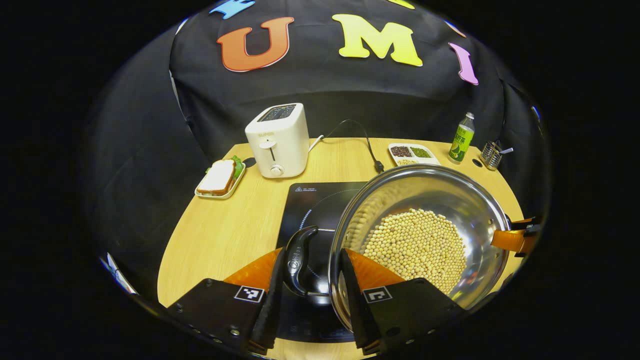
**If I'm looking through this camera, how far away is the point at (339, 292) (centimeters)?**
9.7

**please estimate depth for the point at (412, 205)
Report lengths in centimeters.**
20.9

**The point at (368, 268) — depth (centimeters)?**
9.7

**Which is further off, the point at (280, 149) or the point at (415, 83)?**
point at (415, 83)

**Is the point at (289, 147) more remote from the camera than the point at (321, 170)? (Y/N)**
N

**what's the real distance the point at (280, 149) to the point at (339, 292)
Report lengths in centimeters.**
30.6

